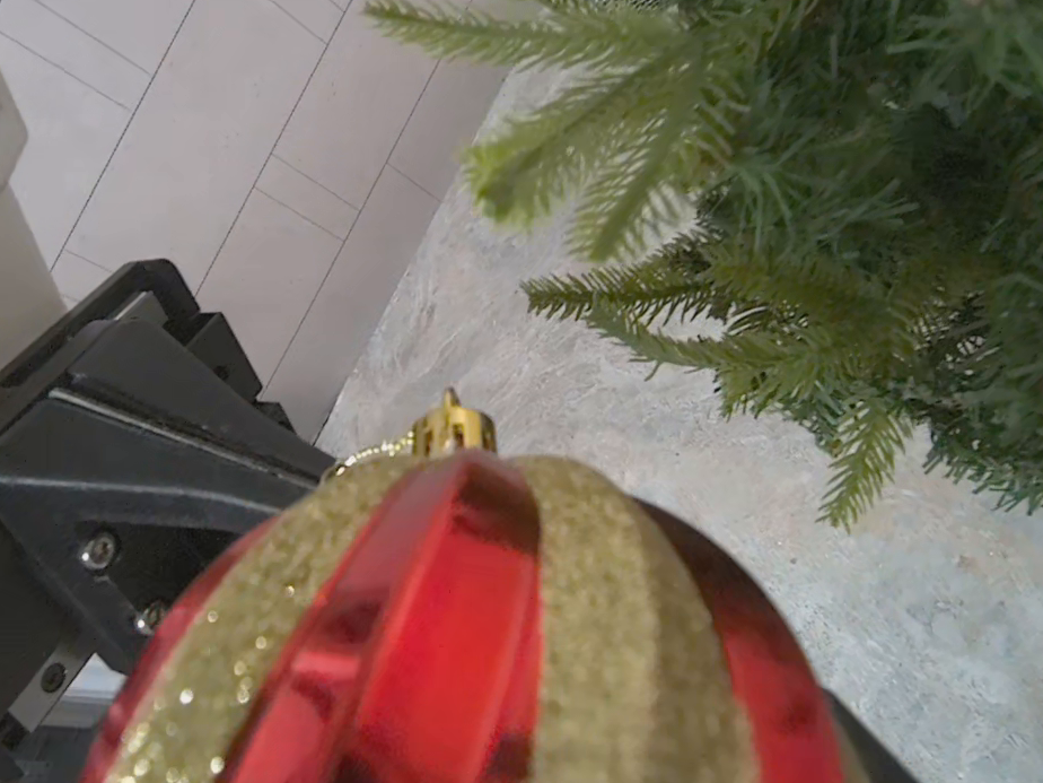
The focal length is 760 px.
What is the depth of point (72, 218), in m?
0.708
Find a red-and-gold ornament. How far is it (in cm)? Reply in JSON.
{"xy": [471, 704], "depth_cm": 5.8}
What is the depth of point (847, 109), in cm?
19.3
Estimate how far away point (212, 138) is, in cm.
75.2
